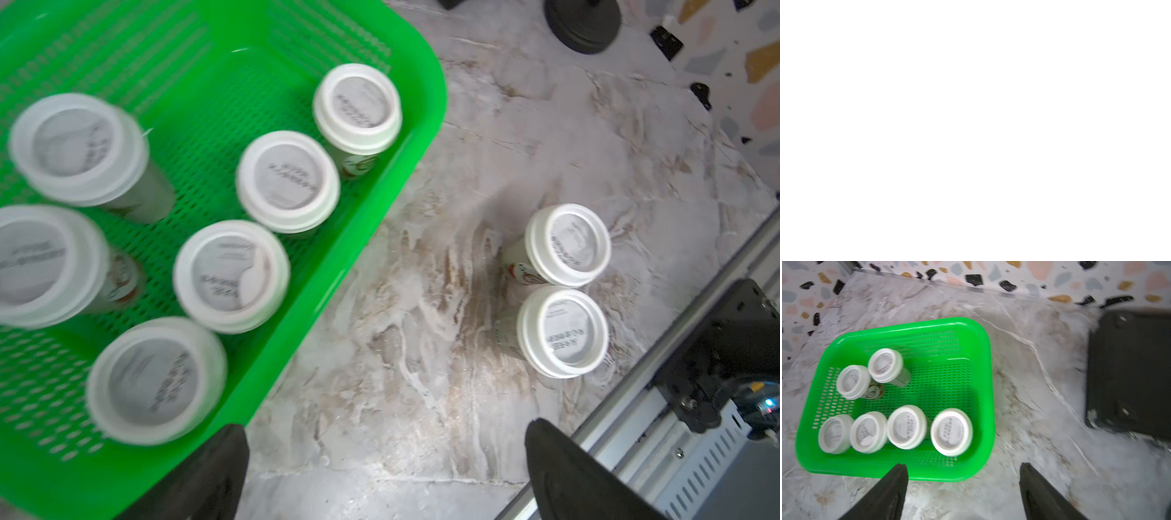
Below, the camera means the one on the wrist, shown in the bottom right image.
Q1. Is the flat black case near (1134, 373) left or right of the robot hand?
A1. Right.

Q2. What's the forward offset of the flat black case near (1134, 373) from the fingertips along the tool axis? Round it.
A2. 16 cm.

